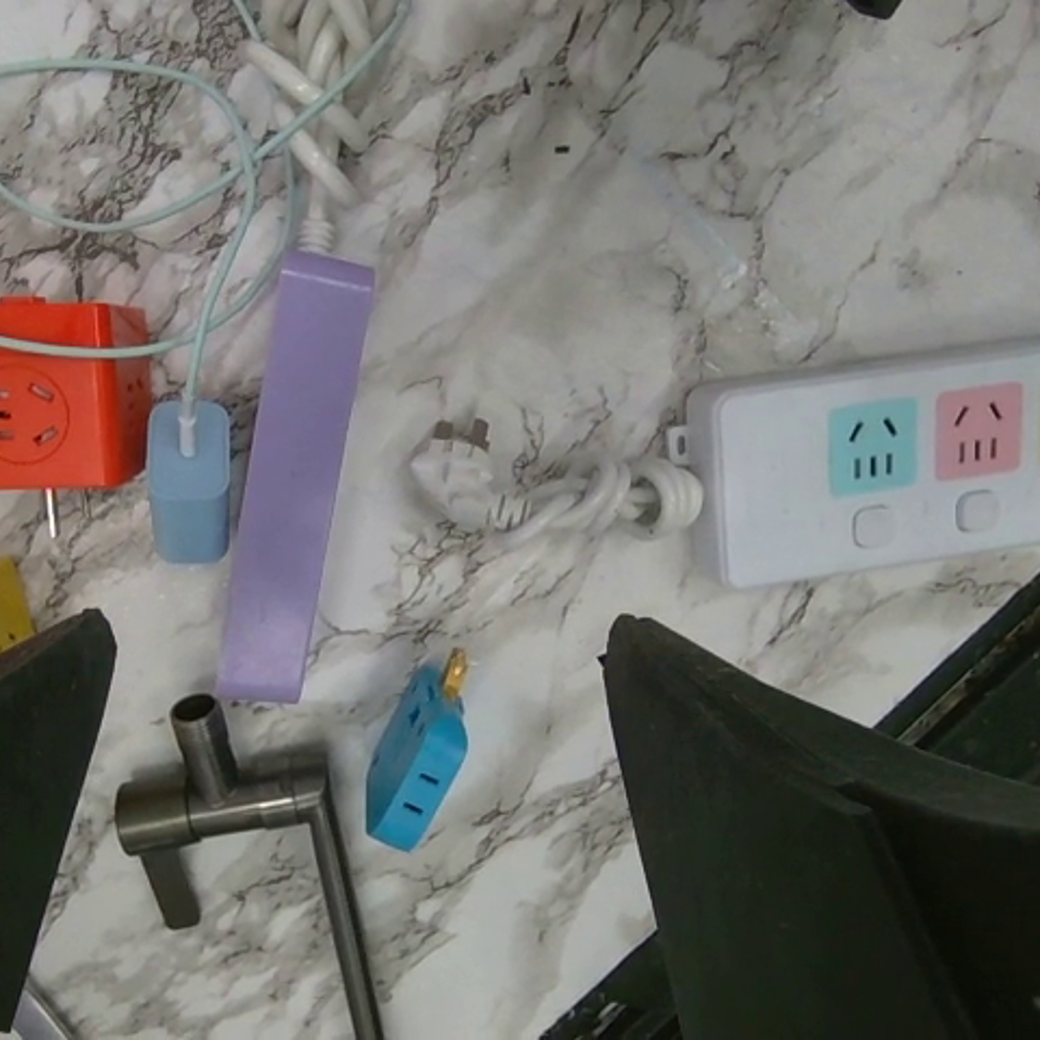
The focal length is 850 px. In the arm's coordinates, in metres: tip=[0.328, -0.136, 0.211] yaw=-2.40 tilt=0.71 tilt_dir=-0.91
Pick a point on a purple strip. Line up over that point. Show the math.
Purple strip: at (321, 291)
Spot straight below the gripper: (351, 495)
Gap right in the picture ≈ -0.010 m
Gap up in the picture ≈ 0.074 m
Picture right, in the arm's axes = (cos(yaw), sin(yaw)) = (cos(-2.40), sin(-2.40)) = (-0.737, -0.675)
Picture up, in the arm's axes = (-sin(yaw), cos(yaw)) = (0.675, -0.737)
Move = gap right * picture right + gap up * picture up = -0.010 * (-0.737, -0.675) + 0.074 * (0.675, -0.737) = (0.057, -0.048) m
Target = tip + move = (0.328, -0.136) + (0.057, -0.048) = (0.385, -0.184) m
Length of the move = sqrt(0.057^2 + (-0.048)^2) = 0.075 m
Already lined up (within 0.02 m)? 0.075 >= 0.02, so no
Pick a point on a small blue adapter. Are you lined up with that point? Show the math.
Small blue adapter: at (423, 746)
Spot straight below the gripper: (351, 495)
Gap right in the picture ≈ 0.024 m
Gap up in the picture ≈ -0.082 m
Picture right, in the arm's axes = (cos(yaw), sin(yaw)) = (cos(-2.40), sin(-2.40)) = (-0.737, -0.675)
Picture up, in the arm's axes = (-sin(yaw), cos(yaw)) = (0.675, -0.737)
Move = gap right * picture right + gap up * picture up = 0.024 * (-0.737, -0.675) + (-0.082) * (0.675, -0.737) = (-0.073, 0.044) m
Target = tip + move = (0.328, -0.136) + (-0.073, 0.044) = (0.255, -0.092) m
Length of the move = sqrt((-0.073)^2 + 0.044^2) = 0.085 m
Lined up (within 0.02 m)? 0.085 >= 0.02, so no
